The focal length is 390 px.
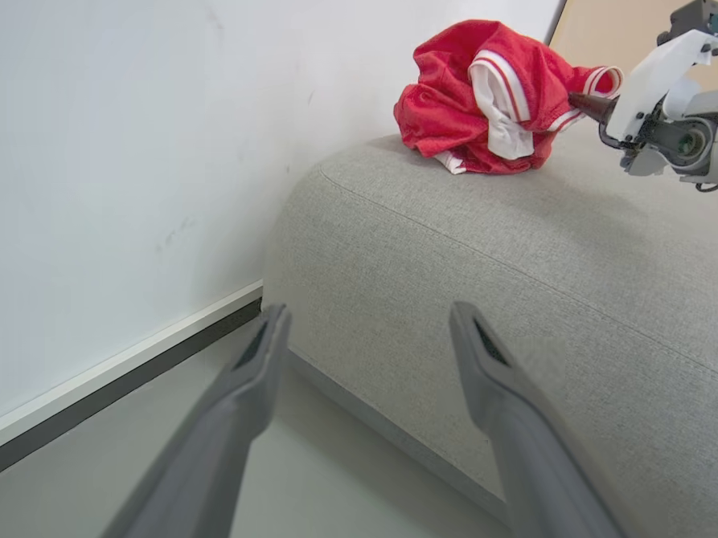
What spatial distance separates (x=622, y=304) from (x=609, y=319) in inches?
0.75

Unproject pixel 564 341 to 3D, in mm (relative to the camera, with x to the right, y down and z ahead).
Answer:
(167, 60, 315)

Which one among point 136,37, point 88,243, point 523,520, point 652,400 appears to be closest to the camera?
point 523,520

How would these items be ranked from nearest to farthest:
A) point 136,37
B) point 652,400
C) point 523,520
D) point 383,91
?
point 523,520, point 652,400, point 136,37, point 383,91

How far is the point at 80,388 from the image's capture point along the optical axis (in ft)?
1.423

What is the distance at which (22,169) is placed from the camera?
1.016 feet

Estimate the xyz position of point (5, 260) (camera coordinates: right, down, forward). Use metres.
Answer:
(-0.304, -0.008, 0.327)

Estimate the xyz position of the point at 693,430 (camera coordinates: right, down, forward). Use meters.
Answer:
(0.252, 0.122, 0.281)

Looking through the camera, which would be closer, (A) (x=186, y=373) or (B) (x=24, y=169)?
(B) (x=24, y=169)

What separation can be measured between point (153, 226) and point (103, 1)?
8.41 inches

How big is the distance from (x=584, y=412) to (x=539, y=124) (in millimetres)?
281

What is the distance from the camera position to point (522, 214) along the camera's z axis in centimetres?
37.7

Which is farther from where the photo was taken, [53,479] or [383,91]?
[383,91]

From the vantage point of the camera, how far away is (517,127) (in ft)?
1.360

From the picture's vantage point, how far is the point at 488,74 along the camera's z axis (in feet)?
1.267

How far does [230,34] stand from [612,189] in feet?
1.492

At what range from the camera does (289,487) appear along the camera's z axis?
453mm

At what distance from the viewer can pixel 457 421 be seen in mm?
380

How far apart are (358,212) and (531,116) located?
0.204 meters

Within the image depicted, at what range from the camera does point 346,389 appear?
1.511ft

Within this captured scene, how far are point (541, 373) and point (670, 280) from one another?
0.462 ft

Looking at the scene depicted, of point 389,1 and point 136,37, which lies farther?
point 389,1

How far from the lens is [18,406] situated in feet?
1.285
